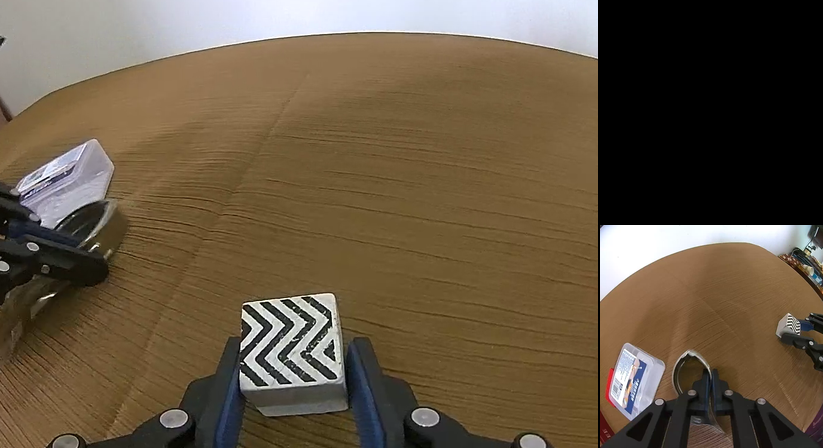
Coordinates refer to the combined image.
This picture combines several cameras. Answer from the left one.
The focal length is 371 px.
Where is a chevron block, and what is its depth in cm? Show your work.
Position in the image: (291, 348)
Edges: (241, 360), (344, 352)
Size in the image = sqrt((344 - 241)^2 + (360 - 352)^2) = 103 px
True size ≈ 3.0 cm
Depth = focal length * true size / size in the image = 371 * 3.0 / 103 = 10.8 cm
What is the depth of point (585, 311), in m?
0.130
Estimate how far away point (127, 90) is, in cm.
42.6
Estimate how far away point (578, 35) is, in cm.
28.6
